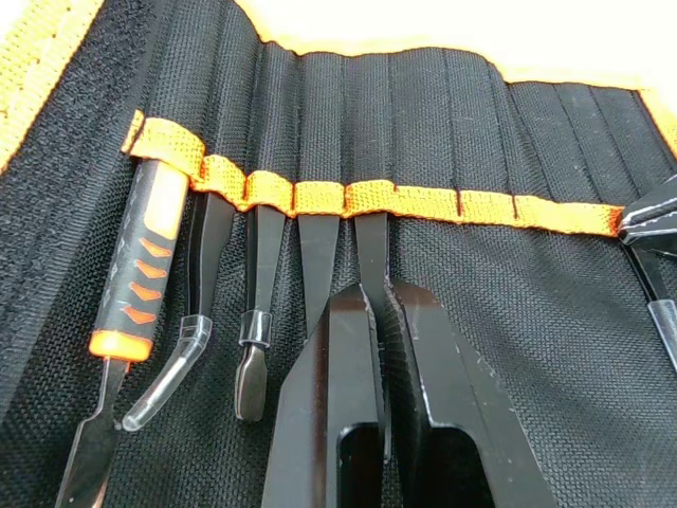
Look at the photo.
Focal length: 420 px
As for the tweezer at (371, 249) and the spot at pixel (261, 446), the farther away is the tweezer at (371, 249).
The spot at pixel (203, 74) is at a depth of 110 mm.
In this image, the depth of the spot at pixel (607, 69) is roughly 160 mm.
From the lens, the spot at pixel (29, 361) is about 72 mm away.
